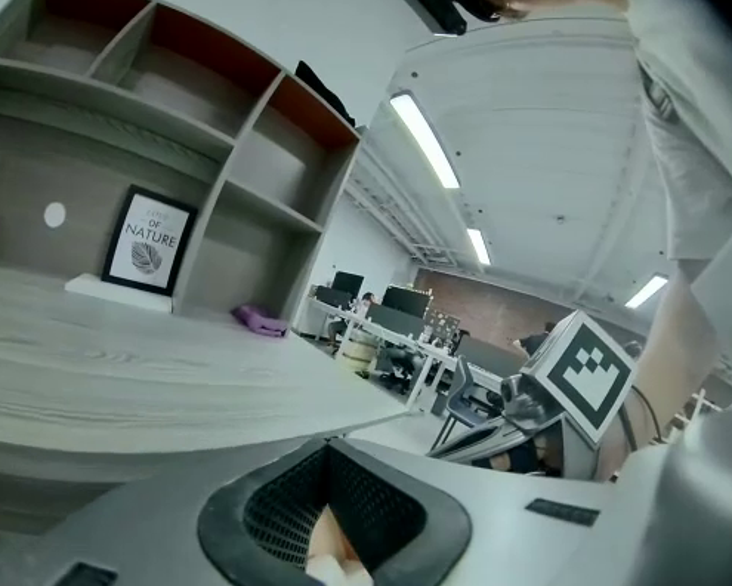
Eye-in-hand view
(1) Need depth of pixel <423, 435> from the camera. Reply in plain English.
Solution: In this image, the depth of pixel <423, 435> is roughly 190.6 centimeters.
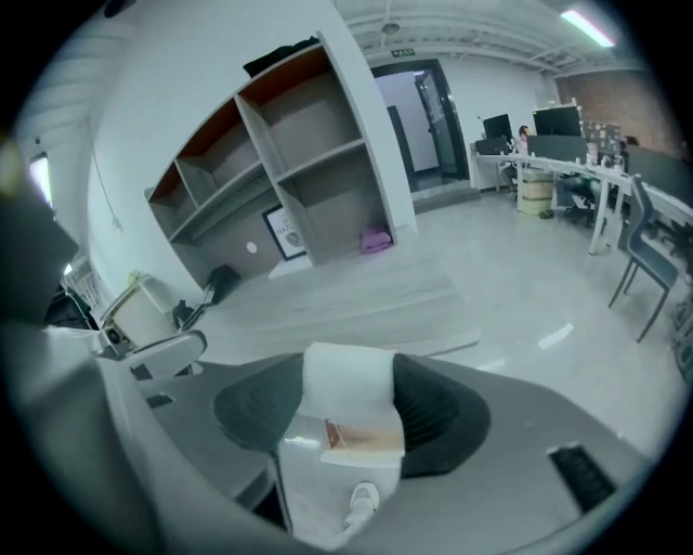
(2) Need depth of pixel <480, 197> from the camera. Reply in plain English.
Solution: In this image, the depth of pixel <480, 197> is roughly 240.7 centimeters.
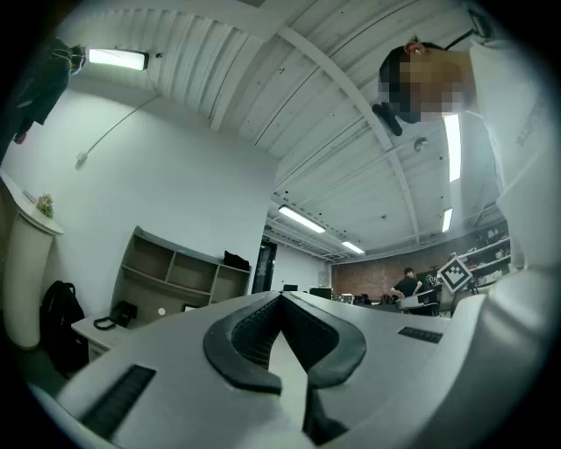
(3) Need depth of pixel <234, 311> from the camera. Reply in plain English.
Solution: In this image, the depth of pixel <234, 311> is roughly 7.2 centimeters.
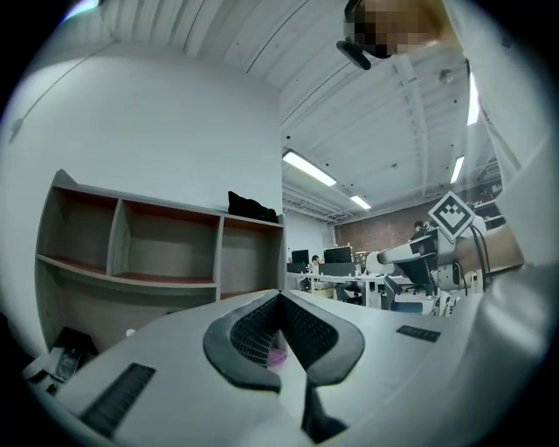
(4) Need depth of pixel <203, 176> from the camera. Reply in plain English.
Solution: In this image, the depth of pixel <203, 176> is roughly 50.5 centimeters.
